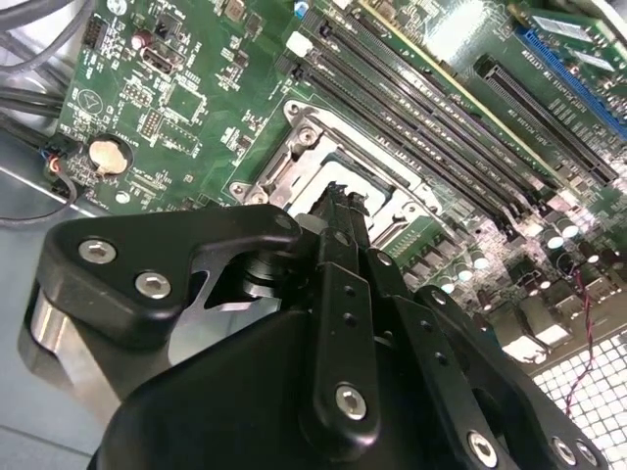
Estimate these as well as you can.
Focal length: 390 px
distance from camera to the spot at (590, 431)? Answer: 20.0 cm
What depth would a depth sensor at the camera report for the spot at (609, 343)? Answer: 21.3 cm
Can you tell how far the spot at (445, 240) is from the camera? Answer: 22.2 cm
